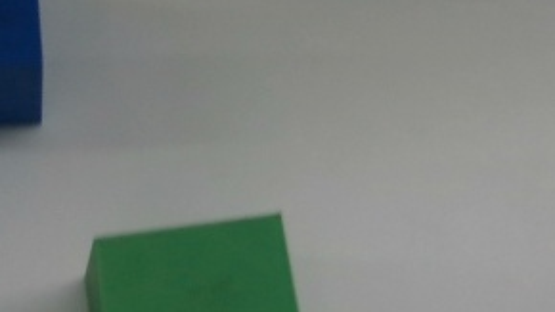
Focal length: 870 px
1. distance from camera to the surface at 92,87? No need to be exact.
29 centimetres from the camera.
2. How far away does the surface at 381,113 sit from the point where this was shot? No need to be exact.
Maybe 31 centimetres.
3. Tell me the distance from the viewpoint to the surface at 337,175. No need to be exact.
About 30 centimetres.
4. depth from camera for the surface at 305,278
No need to be exact.
Close to 29 centimetres.
